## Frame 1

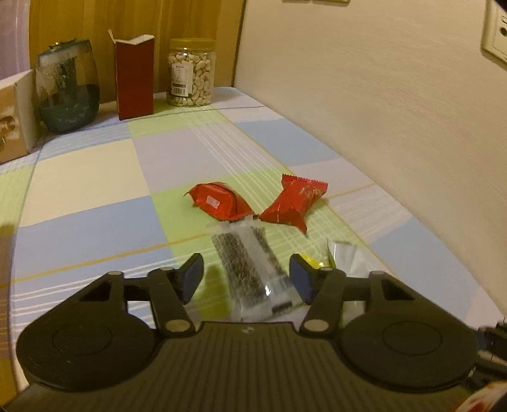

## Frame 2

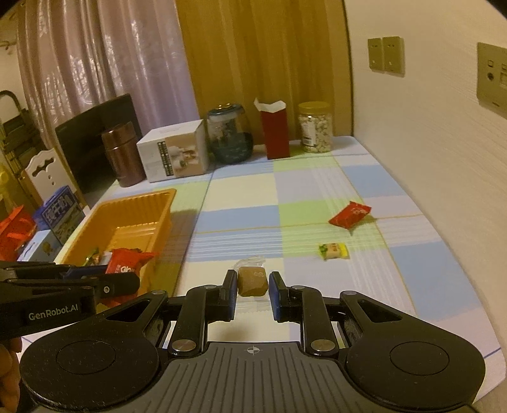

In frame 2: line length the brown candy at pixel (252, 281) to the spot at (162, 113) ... 168.6 centimetres
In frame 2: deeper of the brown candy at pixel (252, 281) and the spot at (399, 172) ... The spot at (399, 172)
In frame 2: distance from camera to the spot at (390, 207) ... 41.5 centimetres
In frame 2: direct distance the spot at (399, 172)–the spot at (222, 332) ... 49.6 centimetres
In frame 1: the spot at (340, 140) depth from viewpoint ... 36.1 centimetres
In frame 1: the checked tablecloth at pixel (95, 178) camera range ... 24.5 centimetres
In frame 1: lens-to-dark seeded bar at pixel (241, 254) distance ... 17.1 centimetres
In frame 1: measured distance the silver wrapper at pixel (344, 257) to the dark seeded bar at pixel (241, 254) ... 8.7 centimetres
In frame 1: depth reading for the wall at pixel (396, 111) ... 25.8 centimetres
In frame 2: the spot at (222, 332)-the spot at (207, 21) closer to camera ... The spot at (222, 332)
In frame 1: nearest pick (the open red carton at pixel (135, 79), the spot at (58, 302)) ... The spot at (58, 302)
